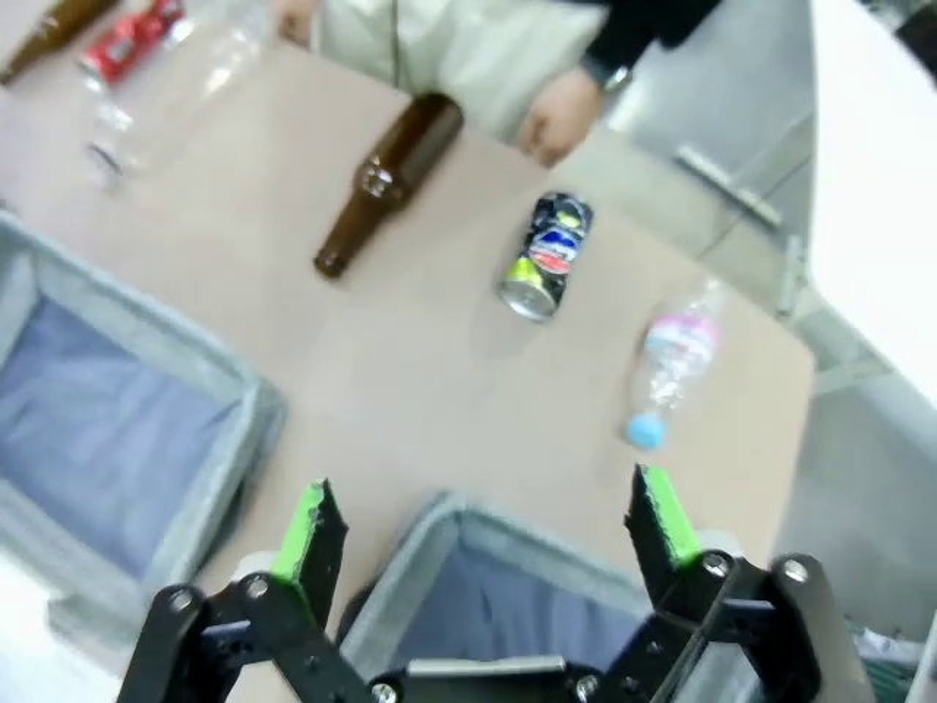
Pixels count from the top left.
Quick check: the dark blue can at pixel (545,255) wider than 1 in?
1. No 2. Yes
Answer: 2. Yes
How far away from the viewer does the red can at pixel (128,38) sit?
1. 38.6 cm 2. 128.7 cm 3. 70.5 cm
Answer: 1. 38.6 cm
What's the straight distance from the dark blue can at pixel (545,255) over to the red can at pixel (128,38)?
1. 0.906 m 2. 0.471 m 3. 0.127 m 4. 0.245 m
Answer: 2. 0.471 m
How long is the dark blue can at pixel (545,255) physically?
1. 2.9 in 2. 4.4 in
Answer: 2. 4.4 in
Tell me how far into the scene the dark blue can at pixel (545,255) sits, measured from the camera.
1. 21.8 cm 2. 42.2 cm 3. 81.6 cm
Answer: 2. 42.2 cm
